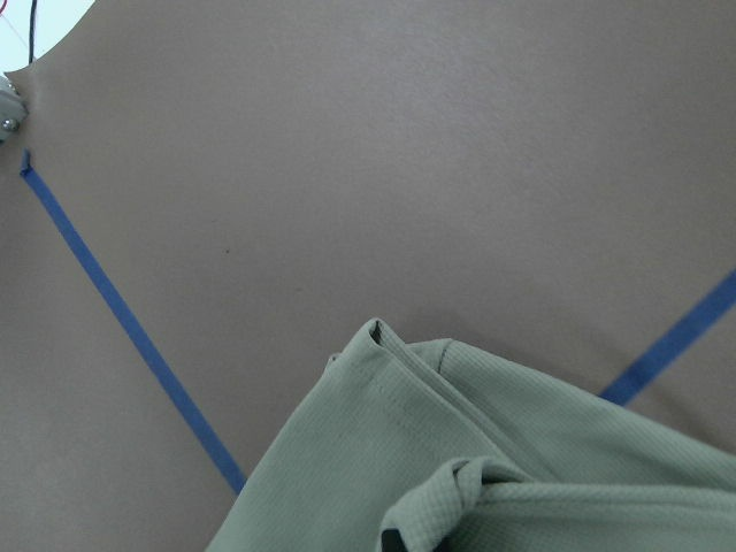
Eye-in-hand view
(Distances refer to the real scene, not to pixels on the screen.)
1. Estimate the distance that separates the point at <223, 435> and the point at <424, 466>. Tell me briefly.
Roughly 10.9cm.
2. Find the distance between the point at <269, 355> and the point at <331, 146>. Tell me briefly.
Just about 11.7cm.
3. Which is closer to the camera if you compare the point at <635, 41> and the point at <331, 146>? Tell me briefly.
Looks like the point at <635, 41>.
4. How far does the camera sit from the point at <269, 355>? Tell me briefly.
About 27.9cm.
5. distance from camera to the point at <223, 435>? Tell me briefly.
It's roughly 28.0cm from the lens.
6. Estimate how far from the lens the point at <424, 466> is. Tell me briefly.
Around 24.1cm.
